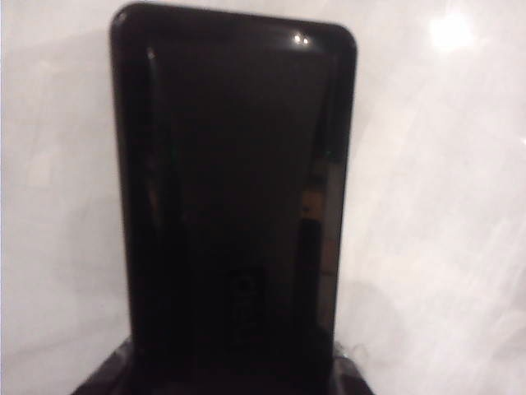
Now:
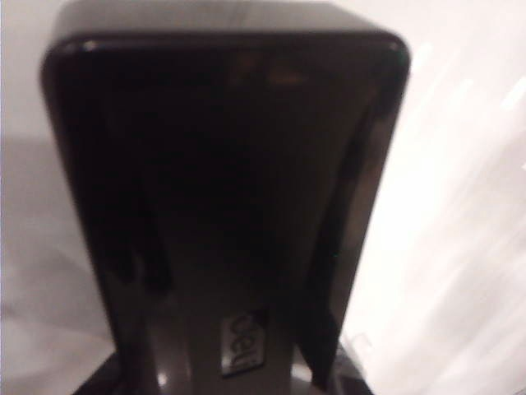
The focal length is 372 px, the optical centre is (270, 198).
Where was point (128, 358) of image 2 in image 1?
on the gripper
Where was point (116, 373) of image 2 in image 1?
on the gripper
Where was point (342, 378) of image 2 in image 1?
on the gripper
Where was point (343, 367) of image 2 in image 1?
on the gripper
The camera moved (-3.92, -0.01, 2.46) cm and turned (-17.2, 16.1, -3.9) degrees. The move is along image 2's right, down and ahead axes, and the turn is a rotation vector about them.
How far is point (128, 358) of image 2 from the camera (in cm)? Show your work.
Same point in image 1: it moves with the camera, so can't triangulate
Estimated depth ≈ 7.0 cm
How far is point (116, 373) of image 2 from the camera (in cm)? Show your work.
Same point in image 1: it moves with the camera, so can't triangulate
Estimated depth ≈ 7.9 cm
